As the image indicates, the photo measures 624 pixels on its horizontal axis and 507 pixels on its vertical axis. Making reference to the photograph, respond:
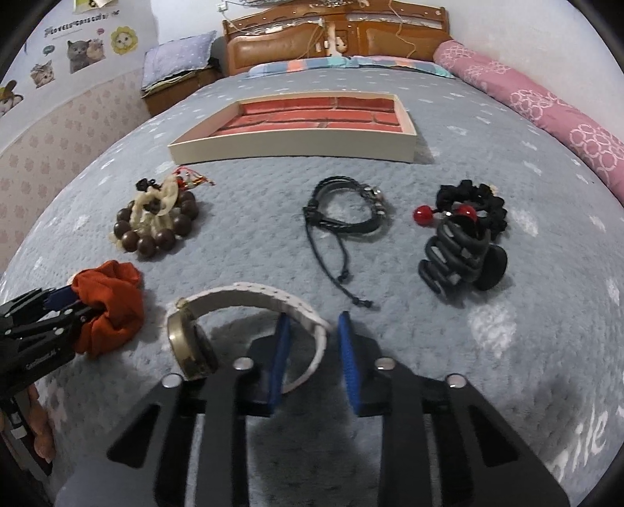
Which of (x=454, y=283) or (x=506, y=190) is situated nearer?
(x=454, y=283)

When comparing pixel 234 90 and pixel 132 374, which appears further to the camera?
pixel 234 90

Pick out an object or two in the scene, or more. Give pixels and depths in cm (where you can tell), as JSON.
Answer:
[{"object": "watch", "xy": [191, 346], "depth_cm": 8.6}, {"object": "scrunchie", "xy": [113, 296], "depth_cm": 10.9}, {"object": "tray", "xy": [293, 148], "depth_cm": 25.3}, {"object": "black cord bracelet", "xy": [351, 210]}]

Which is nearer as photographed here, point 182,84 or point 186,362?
point 186,362

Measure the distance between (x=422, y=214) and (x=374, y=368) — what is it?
0.131 metres

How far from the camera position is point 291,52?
127.3 centimetres

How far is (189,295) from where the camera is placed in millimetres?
148

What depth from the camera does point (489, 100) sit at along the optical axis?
58.0cm

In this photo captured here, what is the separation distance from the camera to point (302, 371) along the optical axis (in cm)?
10.9

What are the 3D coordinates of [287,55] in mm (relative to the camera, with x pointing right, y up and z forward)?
(-188, 1455, 1292)

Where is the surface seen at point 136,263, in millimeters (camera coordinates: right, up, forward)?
(-159, -6, 175)

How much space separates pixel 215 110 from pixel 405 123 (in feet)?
1.833

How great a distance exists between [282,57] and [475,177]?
1.794m

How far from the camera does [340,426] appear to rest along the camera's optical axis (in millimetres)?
87

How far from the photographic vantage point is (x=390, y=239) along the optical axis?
0.167 m

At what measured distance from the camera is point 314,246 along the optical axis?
16.6 centimetres

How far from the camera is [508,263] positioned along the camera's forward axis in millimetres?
134

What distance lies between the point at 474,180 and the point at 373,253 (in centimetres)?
16.2
